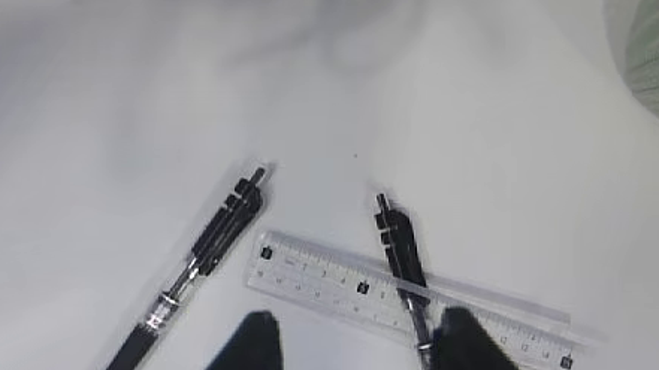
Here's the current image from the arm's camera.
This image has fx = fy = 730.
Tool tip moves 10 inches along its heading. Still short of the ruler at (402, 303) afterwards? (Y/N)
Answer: N.
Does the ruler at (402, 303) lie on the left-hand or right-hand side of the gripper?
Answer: Right.
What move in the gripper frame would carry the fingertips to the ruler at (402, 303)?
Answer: Right: 1.1 inches, then down: 5.1 inches, then forward: 7.8 inches.
